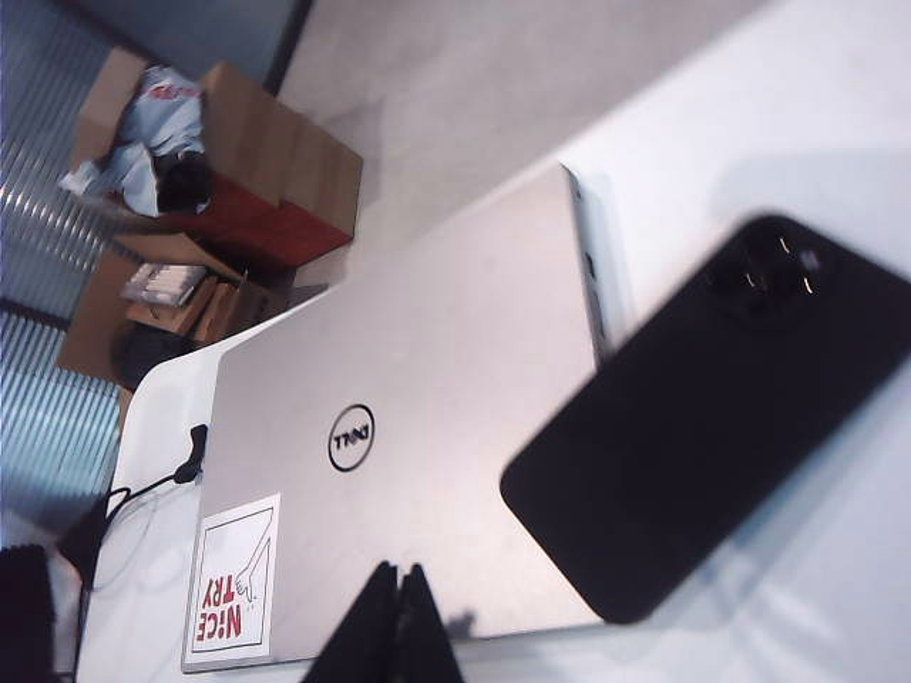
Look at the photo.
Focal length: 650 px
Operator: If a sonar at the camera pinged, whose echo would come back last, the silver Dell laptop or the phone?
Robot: The silver Dell laptop
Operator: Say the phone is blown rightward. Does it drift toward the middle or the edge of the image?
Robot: The edge
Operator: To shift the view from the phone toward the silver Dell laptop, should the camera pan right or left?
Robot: Left
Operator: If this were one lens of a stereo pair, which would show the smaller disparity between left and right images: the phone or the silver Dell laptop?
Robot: The silver Dell laptop
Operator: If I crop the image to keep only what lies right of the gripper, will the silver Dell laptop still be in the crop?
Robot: No
